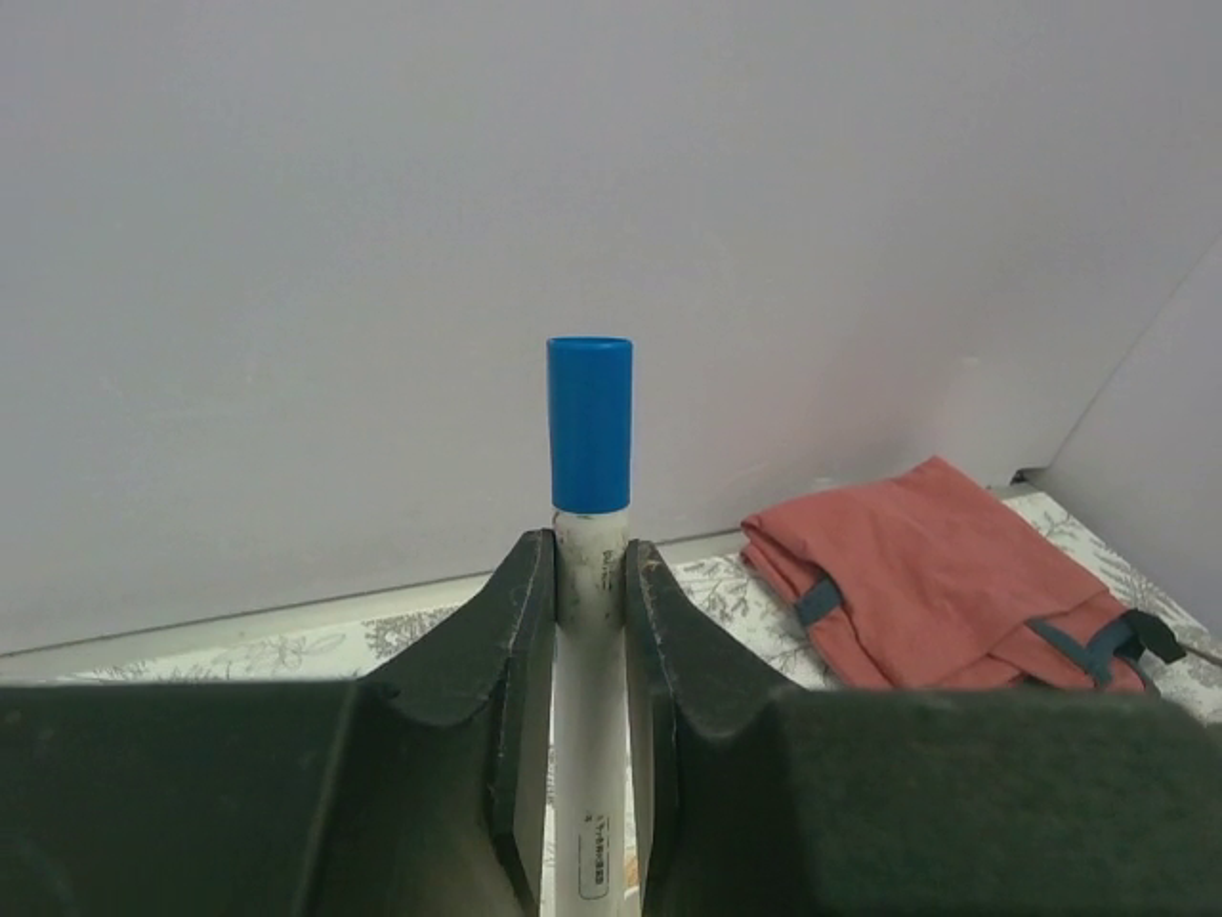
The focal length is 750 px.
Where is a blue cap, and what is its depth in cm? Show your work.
Position in the image: (589, 426)
Edge pixels: (589, 337), (589, 514)
Size in pixels = 514 - 337 = 177 px
Real size ≈ 3.1 cm
Depth = focal length · real size / size in pixels = 750 · 3.1 / 177 = 13.1 cm
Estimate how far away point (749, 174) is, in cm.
38.1
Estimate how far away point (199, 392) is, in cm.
32.9
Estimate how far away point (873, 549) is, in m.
0.503
